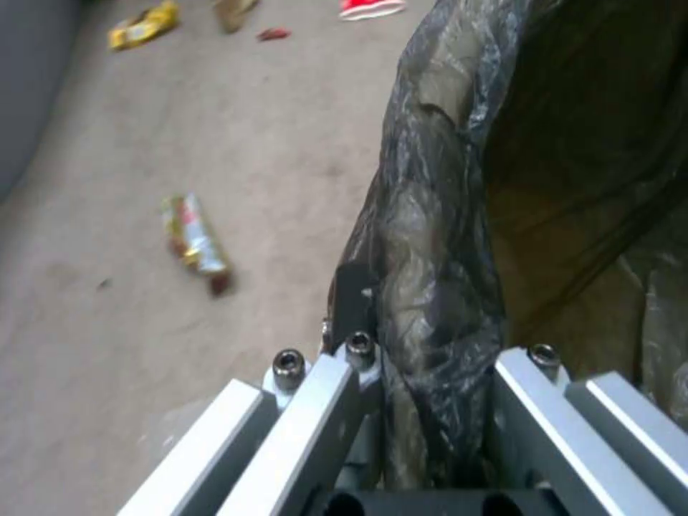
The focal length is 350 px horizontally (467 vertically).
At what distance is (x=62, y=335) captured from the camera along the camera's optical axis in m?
0.52

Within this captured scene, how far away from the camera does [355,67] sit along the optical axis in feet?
2.60

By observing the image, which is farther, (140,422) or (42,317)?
(42,317)

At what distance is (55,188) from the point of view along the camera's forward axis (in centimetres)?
69.6

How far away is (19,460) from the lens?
1.413 feet

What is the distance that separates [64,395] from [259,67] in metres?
0.64

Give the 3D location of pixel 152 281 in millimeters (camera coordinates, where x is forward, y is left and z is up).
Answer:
(549, 301, -24)

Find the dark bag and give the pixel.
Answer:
[430, 236]

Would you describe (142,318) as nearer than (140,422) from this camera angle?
No

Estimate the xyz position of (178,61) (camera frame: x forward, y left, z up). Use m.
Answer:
(0.902, 0.429, 0.388)

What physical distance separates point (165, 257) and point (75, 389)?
0.603 ft

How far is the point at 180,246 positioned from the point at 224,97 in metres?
0.36

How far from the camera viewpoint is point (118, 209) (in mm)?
643

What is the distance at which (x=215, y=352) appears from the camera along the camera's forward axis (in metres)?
0.47

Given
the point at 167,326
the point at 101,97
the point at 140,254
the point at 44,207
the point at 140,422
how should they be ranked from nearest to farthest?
the point at 140,422 → the point at 167,326 → the point at 140,254 → the point at 44,207 → the point at 101,97

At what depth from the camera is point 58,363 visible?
0.49m

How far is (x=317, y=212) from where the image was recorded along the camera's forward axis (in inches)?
22.91
